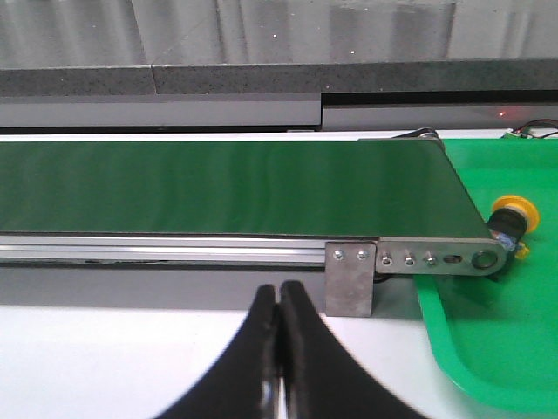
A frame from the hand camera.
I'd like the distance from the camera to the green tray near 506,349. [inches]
Approximately 11.4 inches.

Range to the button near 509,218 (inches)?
Approximately 14.2 inches.

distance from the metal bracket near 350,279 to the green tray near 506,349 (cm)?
Approximately 11.0 centimeters.

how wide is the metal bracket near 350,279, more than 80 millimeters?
No.

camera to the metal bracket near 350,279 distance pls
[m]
Approximately 0.302 meters.

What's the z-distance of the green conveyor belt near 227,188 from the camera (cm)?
Approximately 35.0 centimeters.

